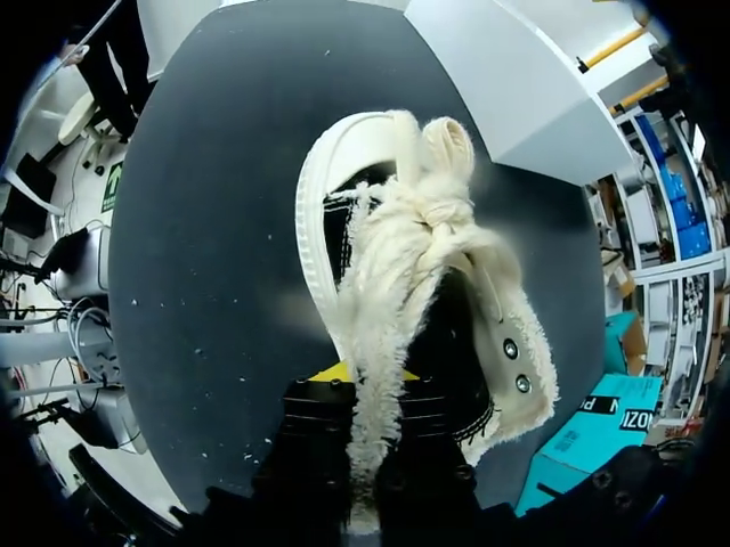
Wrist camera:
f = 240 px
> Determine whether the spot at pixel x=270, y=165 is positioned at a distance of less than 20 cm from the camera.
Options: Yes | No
Yes
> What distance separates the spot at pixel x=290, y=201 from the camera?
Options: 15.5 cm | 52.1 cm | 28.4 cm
15.5 cm
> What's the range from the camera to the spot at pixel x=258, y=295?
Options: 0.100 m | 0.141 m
0.141 m
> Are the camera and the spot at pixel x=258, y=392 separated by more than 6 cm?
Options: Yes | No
Yes
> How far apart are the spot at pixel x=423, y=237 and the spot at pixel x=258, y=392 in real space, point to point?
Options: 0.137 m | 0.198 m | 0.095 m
0.137 m
